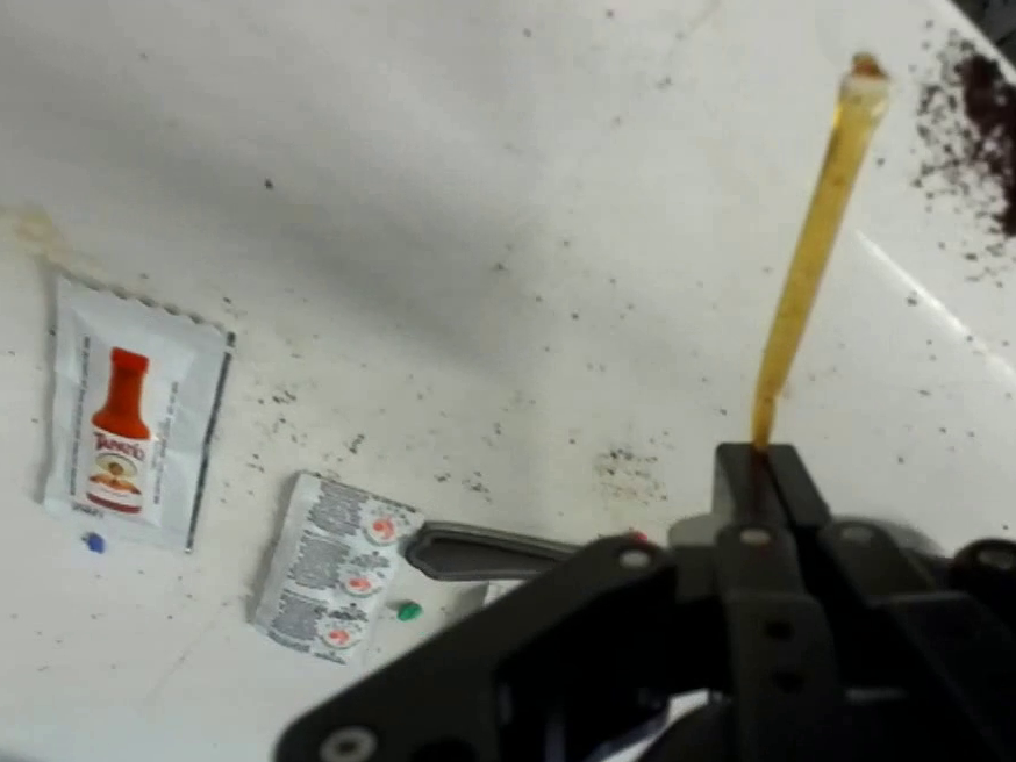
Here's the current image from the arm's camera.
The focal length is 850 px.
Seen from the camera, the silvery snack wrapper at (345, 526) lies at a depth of 10in.
